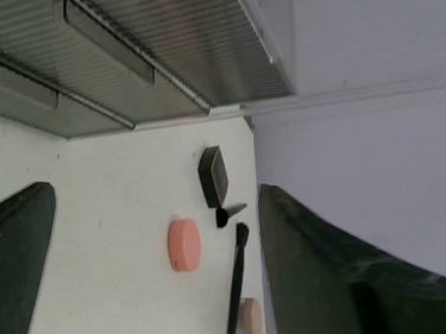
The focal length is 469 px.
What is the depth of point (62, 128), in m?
0.301
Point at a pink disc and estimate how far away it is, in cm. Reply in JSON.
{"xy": [182, 245], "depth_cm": 47.1}
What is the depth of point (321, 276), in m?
0.083
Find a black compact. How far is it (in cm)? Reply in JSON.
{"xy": [212, 176], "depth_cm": 59.8}
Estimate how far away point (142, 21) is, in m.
0.170
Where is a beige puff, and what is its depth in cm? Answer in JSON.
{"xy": [250, 321], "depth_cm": 65.1}
